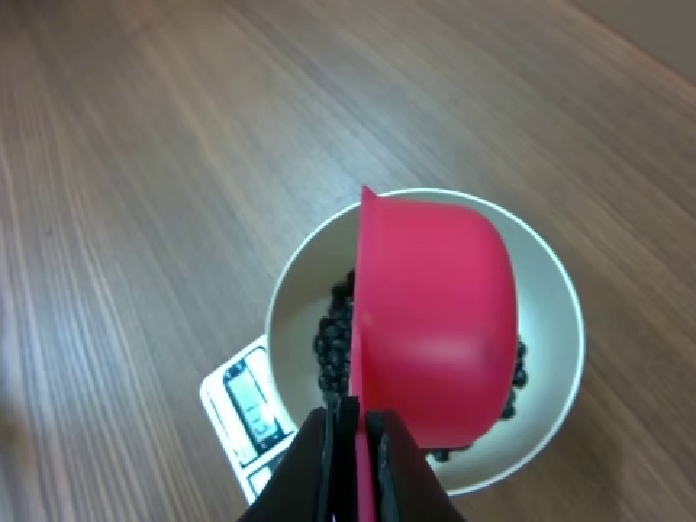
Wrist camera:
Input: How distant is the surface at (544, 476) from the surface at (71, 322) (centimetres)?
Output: The distance is about 40.3cm.
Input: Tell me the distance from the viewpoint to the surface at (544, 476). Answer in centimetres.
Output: That's 29.9cm.
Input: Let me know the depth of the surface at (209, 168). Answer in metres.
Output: Roughly 0.459m.
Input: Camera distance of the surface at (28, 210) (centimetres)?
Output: It's 49.0cm away.
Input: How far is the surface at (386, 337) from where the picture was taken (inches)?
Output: That's 5.1in.
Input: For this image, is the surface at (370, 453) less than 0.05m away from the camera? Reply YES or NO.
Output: NO
